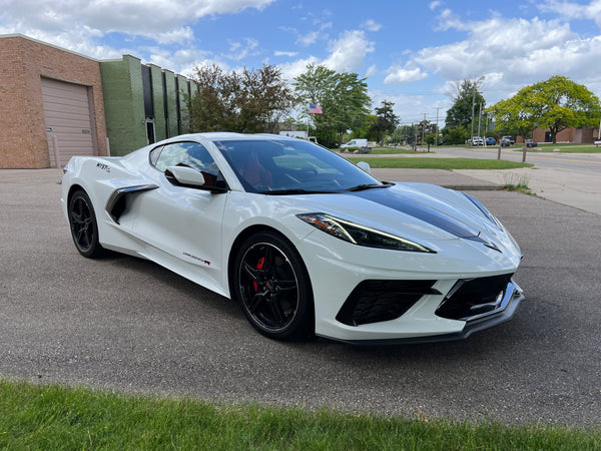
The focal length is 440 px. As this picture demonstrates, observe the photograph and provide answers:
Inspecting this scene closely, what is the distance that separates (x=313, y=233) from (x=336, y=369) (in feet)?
2.64

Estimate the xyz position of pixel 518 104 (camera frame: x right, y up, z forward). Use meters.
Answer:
(33.83, 18.74, 68.25)

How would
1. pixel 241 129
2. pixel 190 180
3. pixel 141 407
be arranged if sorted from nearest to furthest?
1. pixel 141 407
2. pixel 190 180
3. pixel 241 129

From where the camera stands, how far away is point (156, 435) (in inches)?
72.7

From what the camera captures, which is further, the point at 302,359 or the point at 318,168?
the point at 318,168

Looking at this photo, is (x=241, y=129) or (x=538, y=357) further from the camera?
(x=241, y=129)

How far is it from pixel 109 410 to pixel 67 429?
0.63ft

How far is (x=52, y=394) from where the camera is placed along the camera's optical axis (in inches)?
83.7

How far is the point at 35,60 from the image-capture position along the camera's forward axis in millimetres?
20500

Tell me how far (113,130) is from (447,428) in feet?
101

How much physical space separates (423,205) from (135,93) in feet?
96.9

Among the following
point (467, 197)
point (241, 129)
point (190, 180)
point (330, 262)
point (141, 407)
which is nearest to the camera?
point (141, 407)

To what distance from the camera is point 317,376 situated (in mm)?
2477

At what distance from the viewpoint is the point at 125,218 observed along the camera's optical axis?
13.0 feet

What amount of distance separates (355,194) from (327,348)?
107cm

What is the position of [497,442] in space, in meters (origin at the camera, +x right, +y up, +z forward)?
(0.83, -0.91, 1.85)

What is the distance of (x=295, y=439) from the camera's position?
6.08ft

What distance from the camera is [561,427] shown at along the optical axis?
1.99 metres

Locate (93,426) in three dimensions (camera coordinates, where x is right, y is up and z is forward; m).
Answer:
(-0.90, -0.87, 1.90)

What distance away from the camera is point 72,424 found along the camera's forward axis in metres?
1.93

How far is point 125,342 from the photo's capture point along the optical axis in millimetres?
2850

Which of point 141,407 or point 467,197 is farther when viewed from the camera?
point 467,197

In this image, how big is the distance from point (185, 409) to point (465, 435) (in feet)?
4.11
